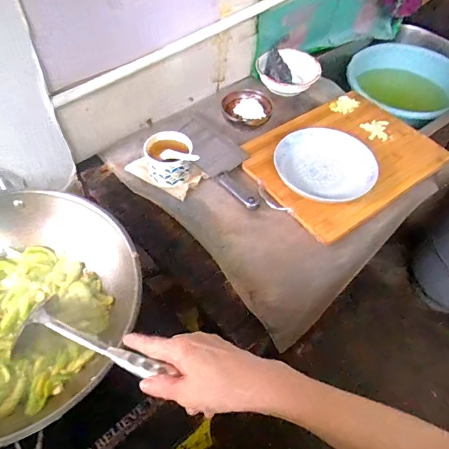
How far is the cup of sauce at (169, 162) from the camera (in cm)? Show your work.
Endpoints: (171, 130), (171, 187)
Real size ~ 10.9 cm
Size in the image = 187 - 130 = 57 px
Focal length ~ 390 px
Depth = focal length * real size / size in the image = 390 * 10.9 / 57 = 74.6 cm
